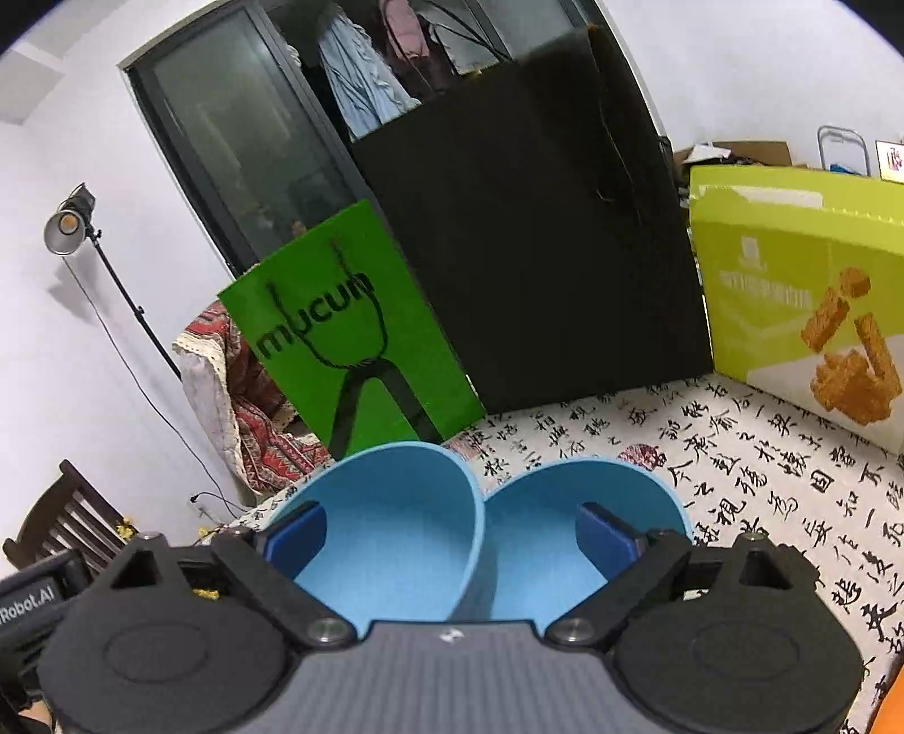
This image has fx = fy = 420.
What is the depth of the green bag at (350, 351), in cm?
42.0
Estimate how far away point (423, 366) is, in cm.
43.6
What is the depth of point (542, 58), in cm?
23.0
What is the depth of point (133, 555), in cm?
6.8
